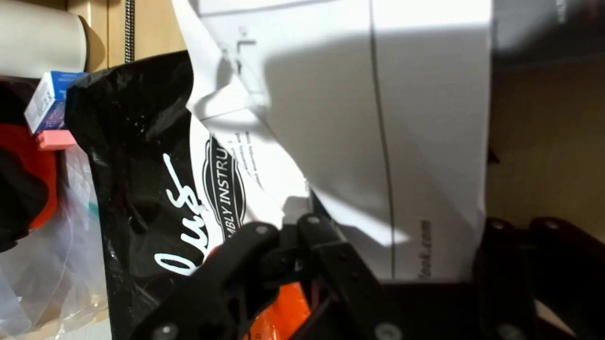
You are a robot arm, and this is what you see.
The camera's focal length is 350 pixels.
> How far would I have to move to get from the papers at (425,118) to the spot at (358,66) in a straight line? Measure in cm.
2.6
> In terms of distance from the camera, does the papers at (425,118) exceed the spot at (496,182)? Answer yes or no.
no
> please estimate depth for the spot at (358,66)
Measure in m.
0.104
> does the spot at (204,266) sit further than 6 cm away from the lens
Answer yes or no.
yes
